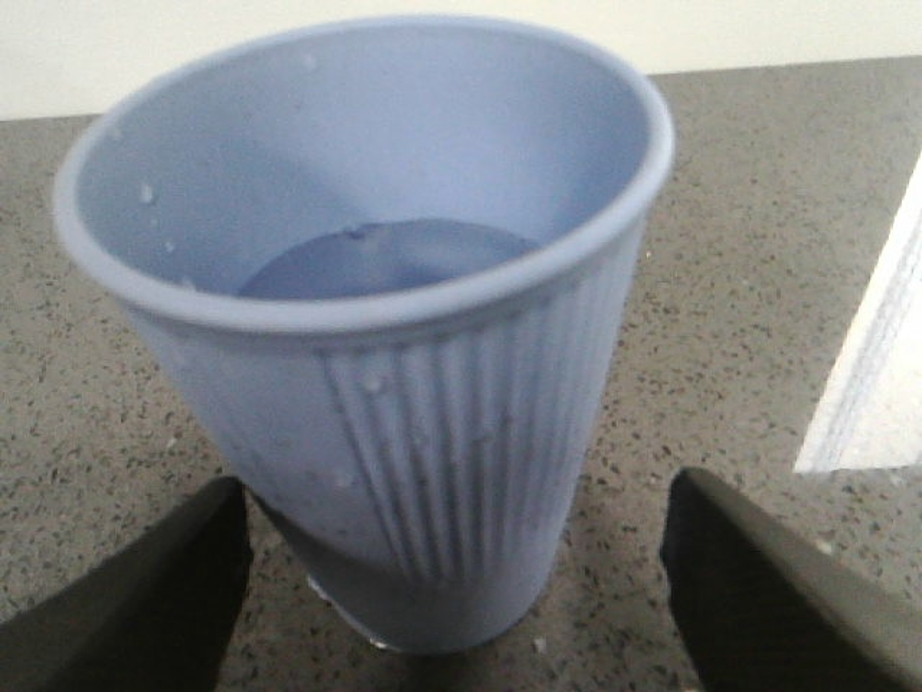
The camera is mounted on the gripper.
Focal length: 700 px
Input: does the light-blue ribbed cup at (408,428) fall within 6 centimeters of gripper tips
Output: yes
